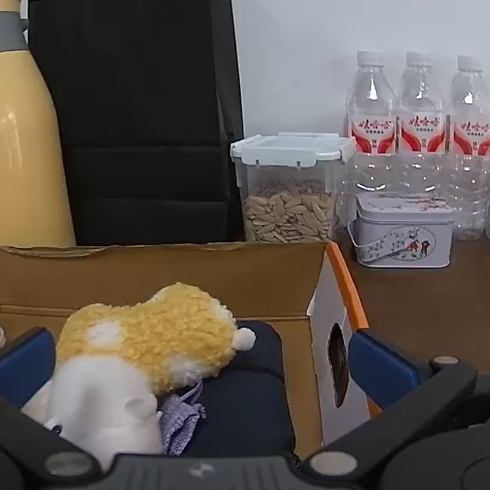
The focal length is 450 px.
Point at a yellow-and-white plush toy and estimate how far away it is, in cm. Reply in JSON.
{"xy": [180, 336], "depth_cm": 23.2}
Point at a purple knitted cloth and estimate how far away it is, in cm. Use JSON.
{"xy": [180, 418], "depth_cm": 20.6}
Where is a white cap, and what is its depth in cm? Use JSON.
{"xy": [467, 62], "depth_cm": 44.6}
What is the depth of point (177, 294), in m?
0.25
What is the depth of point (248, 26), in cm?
53.5
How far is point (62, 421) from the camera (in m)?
0.18
